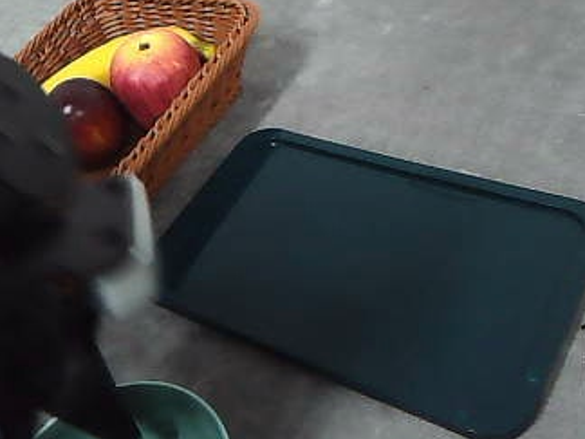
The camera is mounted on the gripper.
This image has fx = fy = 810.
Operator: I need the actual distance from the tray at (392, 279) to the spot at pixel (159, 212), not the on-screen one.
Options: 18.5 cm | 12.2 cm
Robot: 18.5 cm
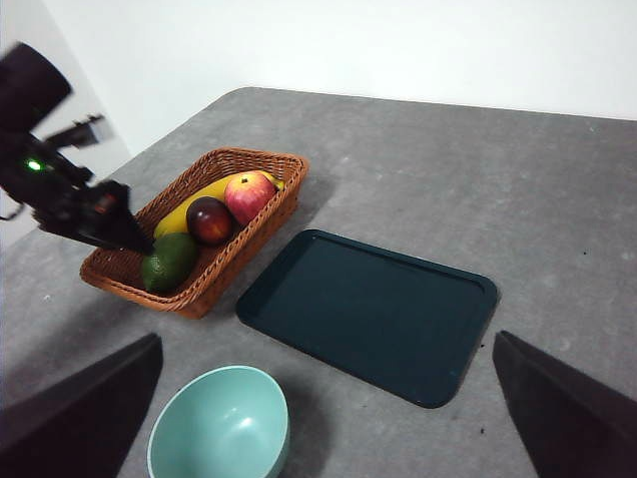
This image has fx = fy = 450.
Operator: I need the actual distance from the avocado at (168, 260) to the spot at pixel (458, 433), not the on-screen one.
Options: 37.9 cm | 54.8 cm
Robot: 37.9 cm
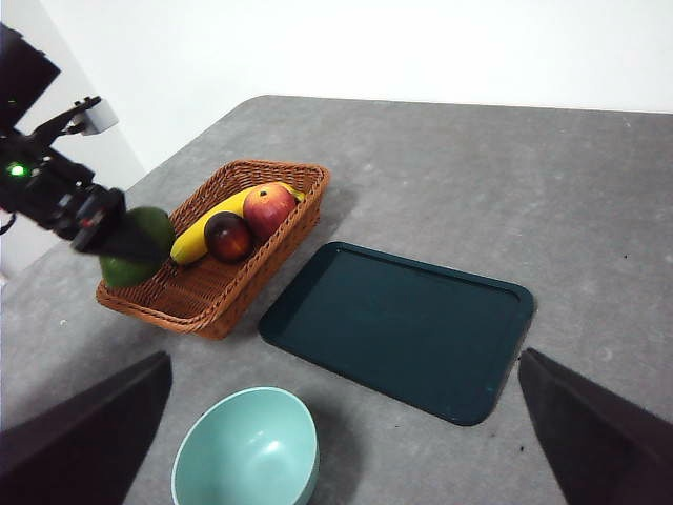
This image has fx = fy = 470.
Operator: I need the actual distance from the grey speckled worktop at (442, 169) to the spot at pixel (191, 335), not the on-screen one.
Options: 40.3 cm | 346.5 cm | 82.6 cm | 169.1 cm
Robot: 40.3 cm
